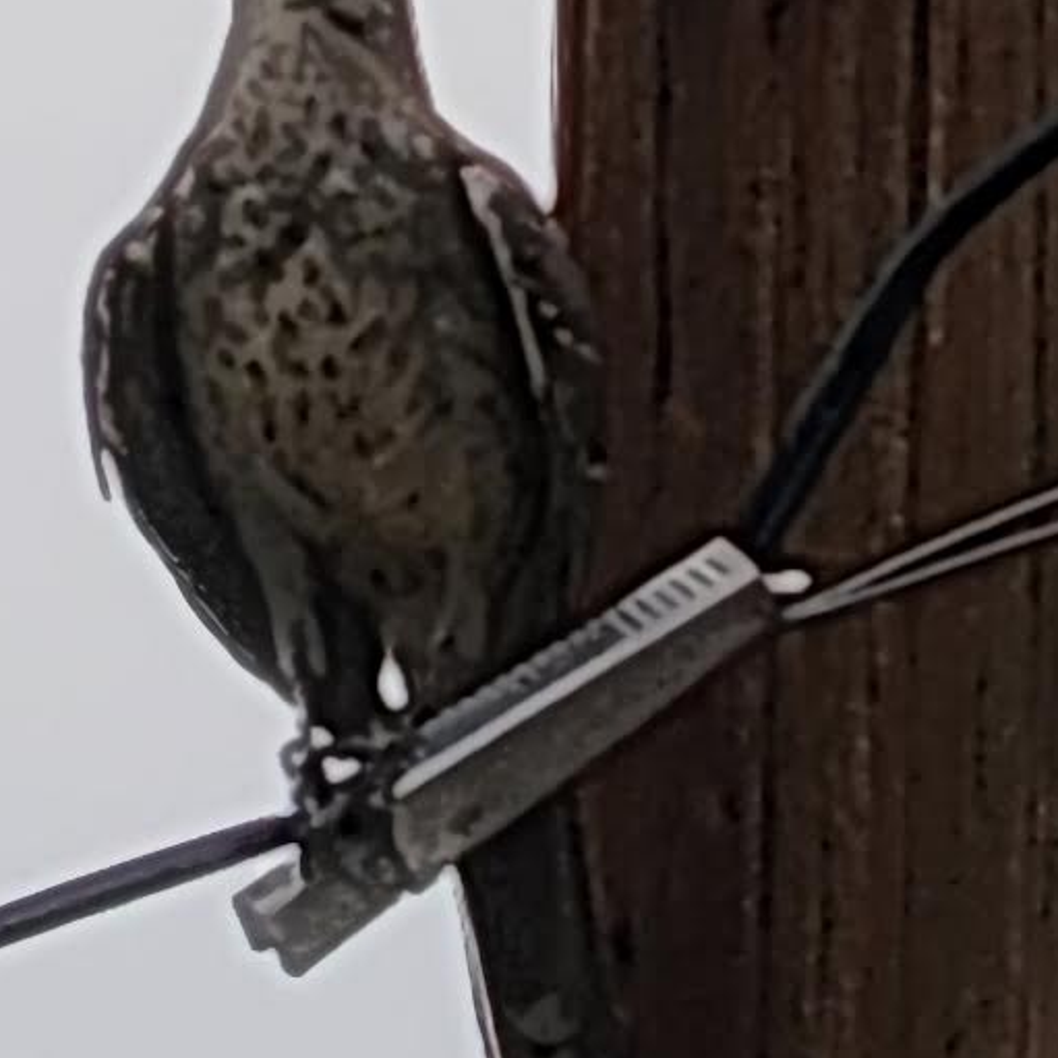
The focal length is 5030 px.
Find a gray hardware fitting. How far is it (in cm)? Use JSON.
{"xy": [508, 752], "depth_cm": 91.4}
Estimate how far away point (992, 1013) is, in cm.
99.8
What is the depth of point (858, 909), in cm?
99.9
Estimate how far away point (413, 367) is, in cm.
102.8
